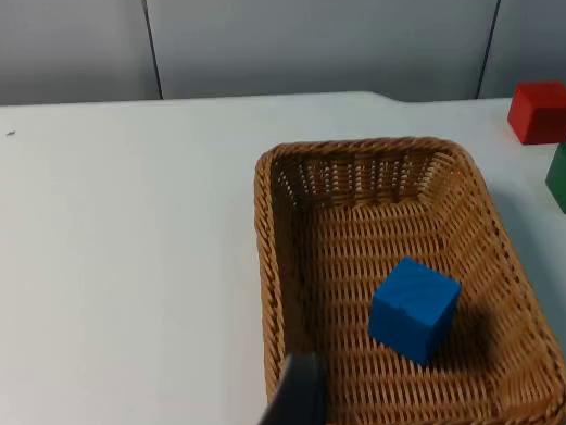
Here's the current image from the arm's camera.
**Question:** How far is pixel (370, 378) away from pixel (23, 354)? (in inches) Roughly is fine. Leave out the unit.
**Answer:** 11

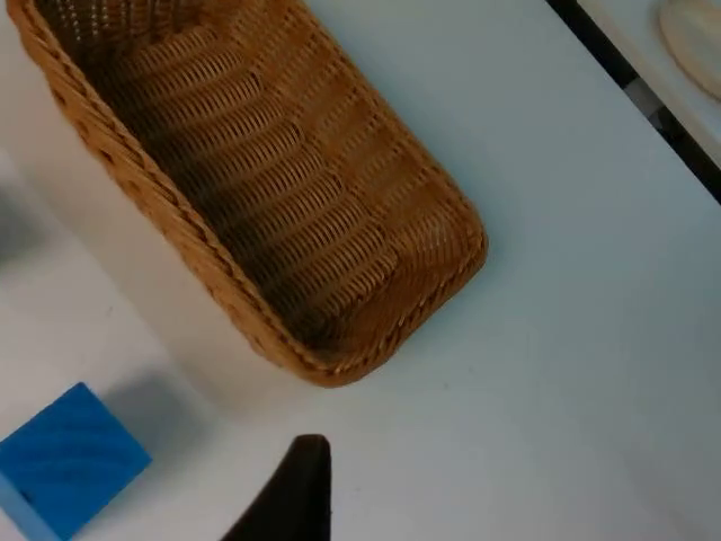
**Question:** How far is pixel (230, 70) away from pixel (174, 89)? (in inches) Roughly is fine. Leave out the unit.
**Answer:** 2

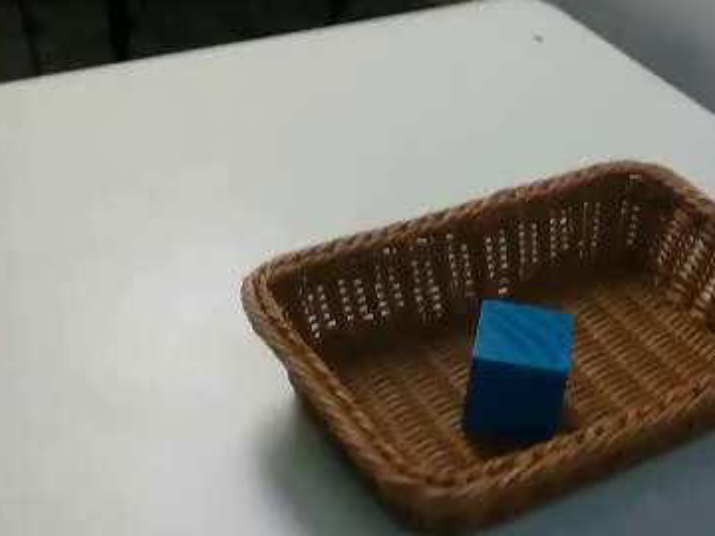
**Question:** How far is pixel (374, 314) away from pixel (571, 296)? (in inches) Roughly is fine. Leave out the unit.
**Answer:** 5

